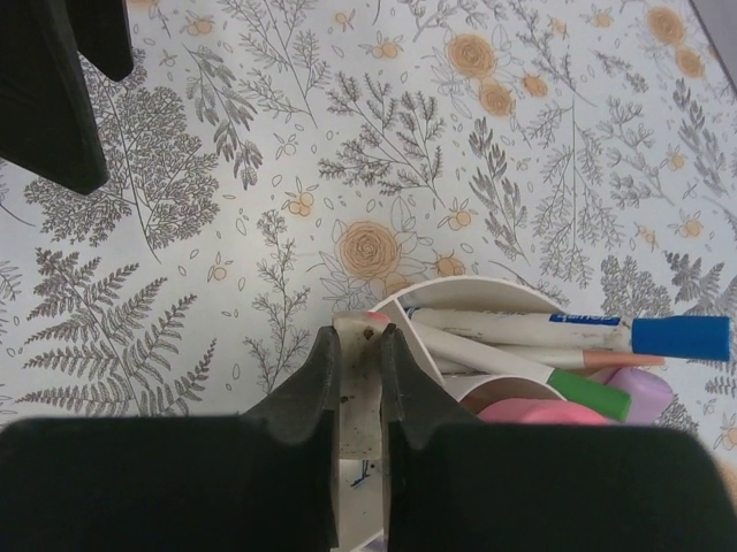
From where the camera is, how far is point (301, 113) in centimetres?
30.5

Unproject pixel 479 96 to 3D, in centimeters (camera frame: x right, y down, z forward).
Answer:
(8.3, -14.0, 34.0)

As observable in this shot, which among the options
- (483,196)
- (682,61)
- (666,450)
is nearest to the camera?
(666,450)

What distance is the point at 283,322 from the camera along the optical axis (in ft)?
0.884

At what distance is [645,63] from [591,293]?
0.731 feet

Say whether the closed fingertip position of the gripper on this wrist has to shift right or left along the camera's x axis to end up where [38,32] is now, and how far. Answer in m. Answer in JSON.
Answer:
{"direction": "left", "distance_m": 0.081}

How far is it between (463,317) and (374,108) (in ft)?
0.569

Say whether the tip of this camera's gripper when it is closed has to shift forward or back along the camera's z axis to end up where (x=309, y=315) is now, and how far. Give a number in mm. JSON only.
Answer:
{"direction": "forward", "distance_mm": 125}

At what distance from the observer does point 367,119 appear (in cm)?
31.5

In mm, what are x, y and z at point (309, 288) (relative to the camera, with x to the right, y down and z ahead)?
(-37, 4, 278)

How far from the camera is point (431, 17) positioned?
34.9cm

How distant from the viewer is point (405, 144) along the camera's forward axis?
12.44 inches

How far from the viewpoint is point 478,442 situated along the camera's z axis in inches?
1.58

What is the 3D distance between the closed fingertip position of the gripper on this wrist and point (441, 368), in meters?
0.082

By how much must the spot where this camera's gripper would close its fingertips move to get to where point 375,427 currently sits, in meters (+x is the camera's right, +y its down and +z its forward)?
(0.004, 0.031, 0.004)

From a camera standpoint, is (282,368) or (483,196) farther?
(483,196)

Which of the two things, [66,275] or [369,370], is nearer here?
[369,370]

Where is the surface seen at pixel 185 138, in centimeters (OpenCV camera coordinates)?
(-11.6, -9.0, 28.4)

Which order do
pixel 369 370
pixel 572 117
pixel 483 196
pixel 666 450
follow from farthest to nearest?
1. pixel 572 117
2. pixel 483 196
3. pixel 369 370
4. pixel 666 450

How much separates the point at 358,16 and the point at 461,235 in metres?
0.182

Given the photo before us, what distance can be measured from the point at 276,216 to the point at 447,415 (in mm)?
227

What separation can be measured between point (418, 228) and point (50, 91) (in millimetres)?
217

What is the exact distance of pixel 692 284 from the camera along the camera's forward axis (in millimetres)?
338

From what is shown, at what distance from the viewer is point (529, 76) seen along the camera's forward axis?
35.5cm

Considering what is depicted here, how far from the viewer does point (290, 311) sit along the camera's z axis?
272 mm

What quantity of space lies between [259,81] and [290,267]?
0.435ft
